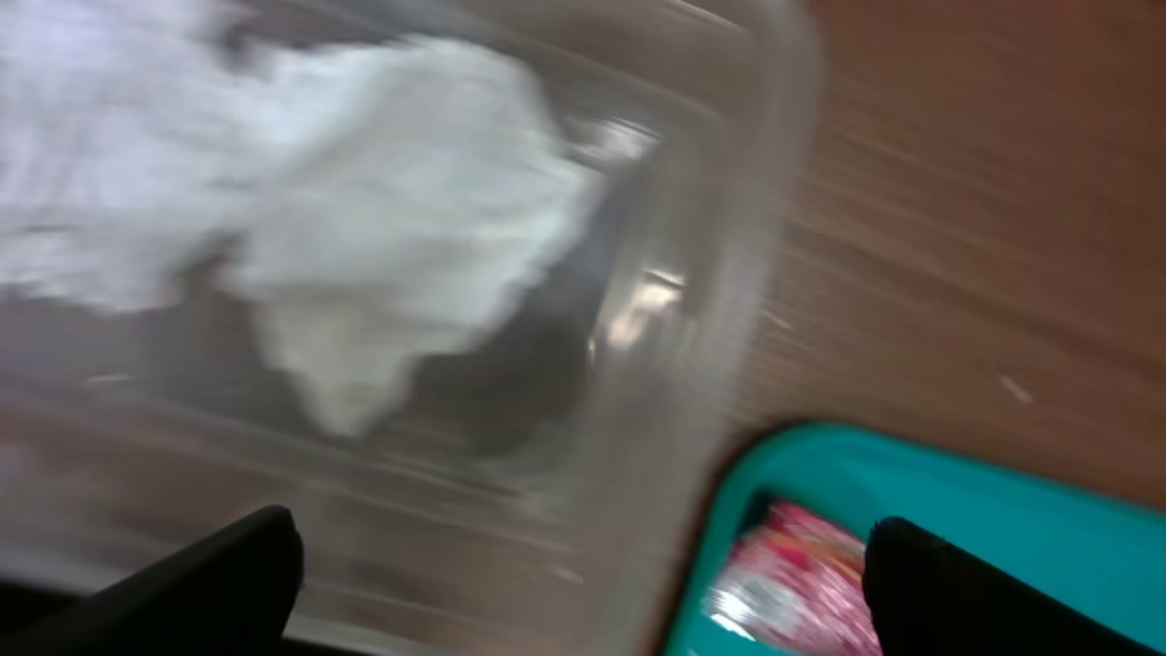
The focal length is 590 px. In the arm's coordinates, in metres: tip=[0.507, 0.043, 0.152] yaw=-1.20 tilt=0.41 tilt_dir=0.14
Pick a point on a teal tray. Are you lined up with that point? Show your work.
Teal tray: at (1075, 540)
Going straight down, the gripper lands at: (546, 391)
Offset right in the image ~ 0.250 m
Offset up in the image ~ -0.072 m
Image right, in the arm's axes = (cos(yaw), sin(yaw)) = (cos(-1.20), sin(-1.20)) = (0.362, -0.932)
Image up, in the arm's axes = (-sin(yaw), cos(yaw)) = (0.932, 0.362)
Move = offset right * image right + offset up * image up = 0.250 * (0.362, -0.932) + (-0.072) * (0.932, 0.362) = (0.023, -0.259) m
Goal = tip + move = (0.507, 0.043) + (0.023, -0.259) = (0.530, -0.216) m
Distance to move = sqrt(0.023**2 + (-0.259)**2) = 0.260 m
Lined up (within 0.02 m)? 0.260 >= 0.02, so no
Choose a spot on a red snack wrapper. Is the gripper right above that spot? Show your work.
Red snack wrapper: at (784, 598)
Going straight down, the gripper lands at: (546, 391)
Offset right in the image ~ 0.097 m
Offset up in the image ~ -0.083 m
Image right, in the arm's axes = (cos(yaw), sin(yaw)) = (cos(-1.20), sin(-1.20)) = (0.362, -0.932)
Image up, in the arm's axes = (-sin(yaw), cos(yaw)) = (0.932, 0.362)
Move = offset right * image right + offset up * image up = 0.097 * (0.362, -0.932) + (-0.083) * (0.932, 0.362) = (-0.042, -0.120) m
Goal = tip + move = (0.507, 0.043) + (-0.042, -0.120) = (0.465, -0.077) m
Distance to move = sqrt((-0.042)**2 + (-0.120)**2) = 0.127 m
Lined up (within 0.02 m)? 0.127 >= 0.02, so no
